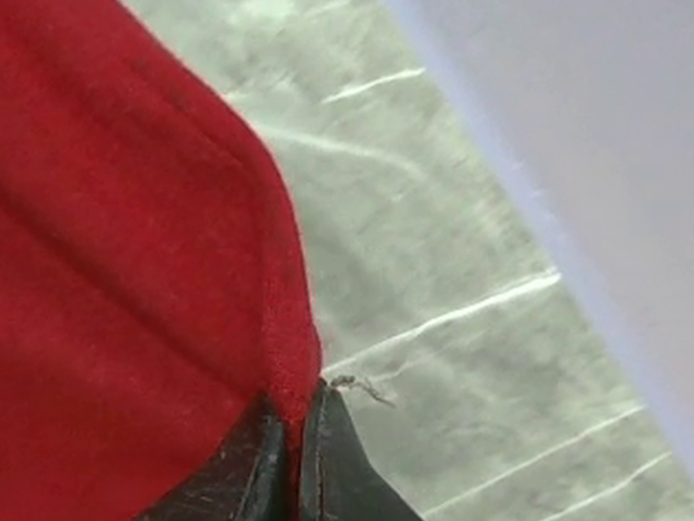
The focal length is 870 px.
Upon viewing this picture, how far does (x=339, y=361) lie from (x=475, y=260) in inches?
1.94

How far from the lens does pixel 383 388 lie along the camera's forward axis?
21.9 cm

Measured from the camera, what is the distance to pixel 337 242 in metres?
0.22

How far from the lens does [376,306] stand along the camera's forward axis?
0.22 metres

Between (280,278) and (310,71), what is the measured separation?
0.247 ft

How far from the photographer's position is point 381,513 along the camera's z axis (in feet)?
0.29

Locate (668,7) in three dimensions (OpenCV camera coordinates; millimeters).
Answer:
(68, -53, 185)

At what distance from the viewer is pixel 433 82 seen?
0.24 meters

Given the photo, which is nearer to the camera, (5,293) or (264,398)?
(264,398)

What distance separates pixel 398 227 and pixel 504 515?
81mm

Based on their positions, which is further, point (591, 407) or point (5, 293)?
point (591, 407)

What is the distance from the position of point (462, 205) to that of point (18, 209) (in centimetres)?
11.7

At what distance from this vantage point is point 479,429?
0.23 metres

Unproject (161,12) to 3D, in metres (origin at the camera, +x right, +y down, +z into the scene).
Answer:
(-0.045, -0.060, 0.210)

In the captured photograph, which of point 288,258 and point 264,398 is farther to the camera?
point 288,258

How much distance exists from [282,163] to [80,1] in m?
0.06

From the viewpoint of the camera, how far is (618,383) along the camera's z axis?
250 mm

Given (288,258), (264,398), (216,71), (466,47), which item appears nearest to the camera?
(264,398)

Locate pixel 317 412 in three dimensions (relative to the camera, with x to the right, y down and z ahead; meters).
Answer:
(-0.005, 0.023, 0.129)

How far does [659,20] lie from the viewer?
18.8cm

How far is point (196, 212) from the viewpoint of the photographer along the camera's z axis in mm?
174

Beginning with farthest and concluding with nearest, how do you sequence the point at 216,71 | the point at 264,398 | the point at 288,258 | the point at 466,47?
the point at 466,47 > the point at 216,71 > the point at 288,258 > the point at 264,398

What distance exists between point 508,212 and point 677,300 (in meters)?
0.05
